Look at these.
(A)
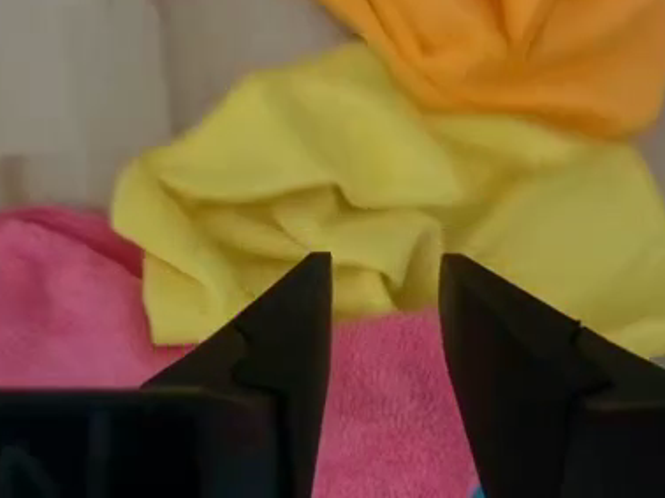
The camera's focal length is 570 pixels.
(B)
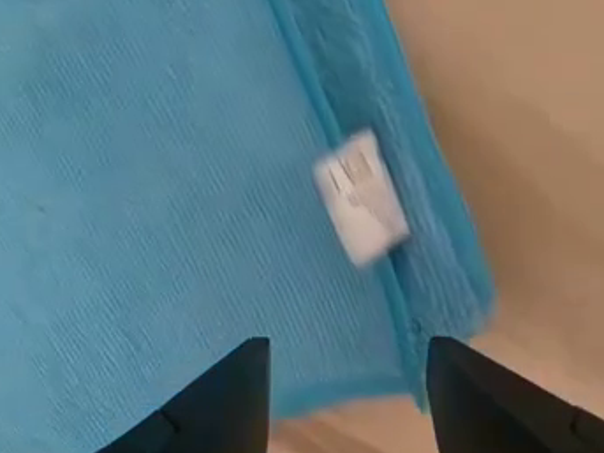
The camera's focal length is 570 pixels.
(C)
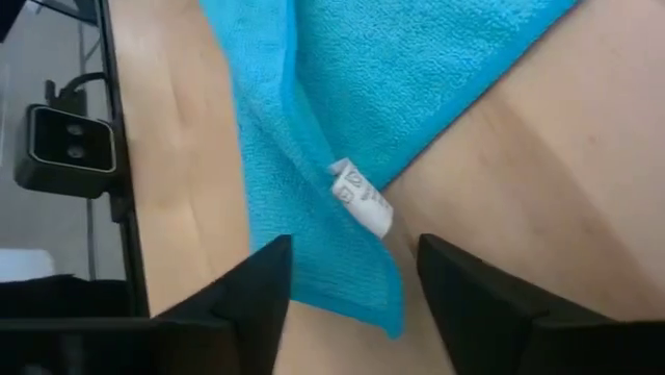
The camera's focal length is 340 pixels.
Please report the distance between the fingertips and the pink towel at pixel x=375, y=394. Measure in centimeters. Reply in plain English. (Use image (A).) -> The gap between the jaw tips and the pink towel at pixel x=375, y=394 is about 12.9cm.
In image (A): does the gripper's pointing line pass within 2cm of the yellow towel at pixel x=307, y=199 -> no
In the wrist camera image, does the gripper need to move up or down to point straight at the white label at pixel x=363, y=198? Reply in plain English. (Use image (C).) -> To face the white label at pixel x=363, y=198 head-on, the arm should shift in its camera frame up.
